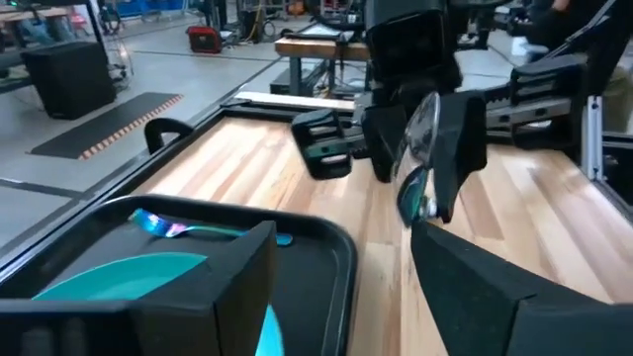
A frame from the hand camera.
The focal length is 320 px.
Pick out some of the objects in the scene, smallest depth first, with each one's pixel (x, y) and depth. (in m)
teal plate: [134, 278], 0.324 m
black tray: [312, 298], 0.337 m
iridescent metal spoon: [154, 224], 0.410 m
wooden workbench: [537, 212], 0.473 m
wooden workbench: [284, 46], 1.698 m
black floor mat: [94, 135], 2.587 m
black speaker box: [72, 80], 2.828 m

